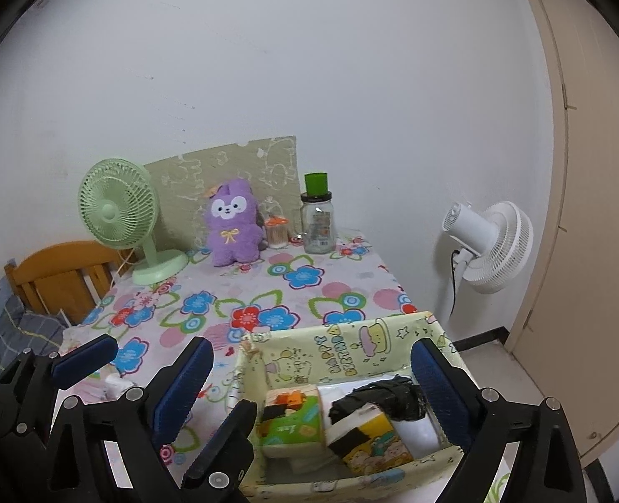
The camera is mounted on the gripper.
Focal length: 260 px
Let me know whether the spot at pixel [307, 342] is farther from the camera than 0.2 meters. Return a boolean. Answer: True
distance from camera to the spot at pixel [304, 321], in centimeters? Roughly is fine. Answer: 40
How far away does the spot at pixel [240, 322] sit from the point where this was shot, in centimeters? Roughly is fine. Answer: 41
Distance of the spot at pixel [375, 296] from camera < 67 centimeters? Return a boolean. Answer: True
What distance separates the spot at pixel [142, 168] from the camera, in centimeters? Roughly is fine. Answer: 44
